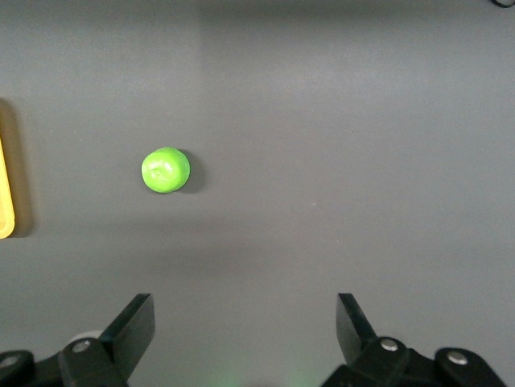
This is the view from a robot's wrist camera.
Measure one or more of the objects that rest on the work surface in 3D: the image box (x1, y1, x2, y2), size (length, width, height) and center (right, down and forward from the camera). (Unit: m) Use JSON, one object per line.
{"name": "green apple", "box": [142, 147, 190, 193], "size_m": [0.071, 0.069, 0.068], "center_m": [-0.150, -0.042, 0.536]}

